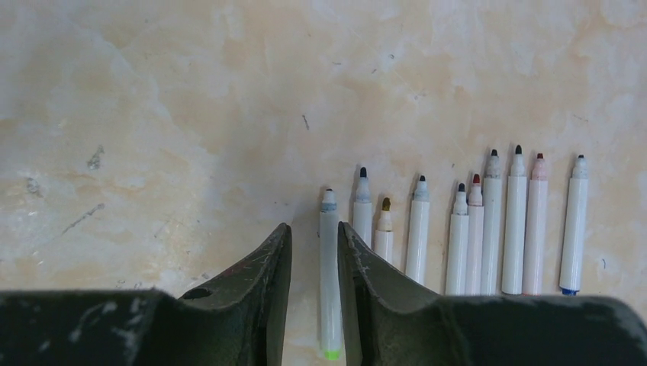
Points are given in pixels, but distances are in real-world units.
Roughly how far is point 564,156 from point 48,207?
267mm

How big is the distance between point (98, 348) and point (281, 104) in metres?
0.135

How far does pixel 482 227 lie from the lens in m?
0.177

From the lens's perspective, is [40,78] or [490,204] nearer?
[40,78]

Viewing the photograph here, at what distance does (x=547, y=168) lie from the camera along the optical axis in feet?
0.637

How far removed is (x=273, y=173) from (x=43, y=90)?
0.098 metres

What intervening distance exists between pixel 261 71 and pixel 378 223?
92 millimetres

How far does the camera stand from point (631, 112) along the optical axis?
0.208m

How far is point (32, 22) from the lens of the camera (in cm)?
12.9

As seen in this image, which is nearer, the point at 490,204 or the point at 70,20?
the point at 70,20

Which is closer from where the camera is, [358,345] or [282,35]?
[358,345]

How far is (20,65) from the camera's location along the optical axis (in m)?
0.128

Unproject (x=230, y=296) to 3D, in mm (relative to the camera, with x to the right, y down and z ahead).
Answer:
(-20, 24, 71)

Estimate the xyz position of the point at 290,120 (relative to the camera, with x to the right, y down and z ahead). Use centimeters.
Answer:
(-1.6, -3.0, 15.5)

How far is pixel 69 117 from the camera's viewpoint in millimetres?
133

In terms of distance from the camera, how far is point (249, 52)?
0.149 m

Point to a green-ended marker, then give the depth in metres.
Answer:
(329, 282), 0.163 metres

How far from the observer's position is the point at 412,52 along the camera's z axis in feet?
0.554
